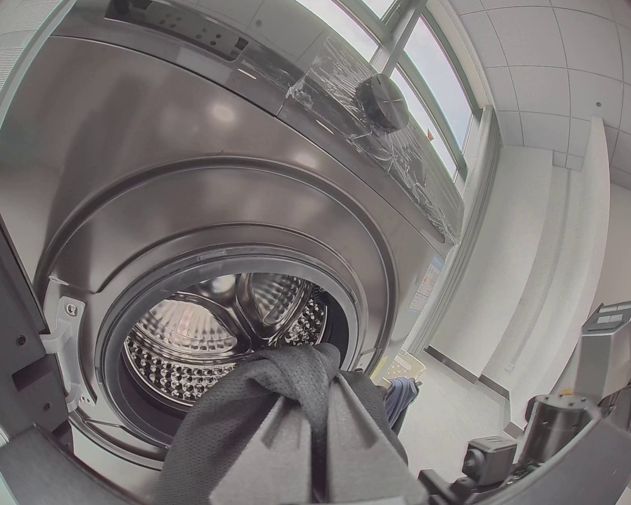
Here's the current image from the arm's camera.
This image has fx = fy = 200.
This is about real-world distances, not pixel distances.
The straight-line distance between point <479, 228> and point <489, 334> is 109.3 cm.
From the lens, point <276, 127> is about 13.8 cm away.
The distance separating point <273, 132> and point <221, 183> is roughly 5.4 cm.
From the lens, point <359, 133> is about 16.9 cm away.
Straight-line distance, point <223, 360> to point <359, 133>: 58.7 cm.
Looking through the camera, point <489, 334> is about 151.0 cm away.
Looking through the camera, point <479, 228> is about 179.8 cm away.
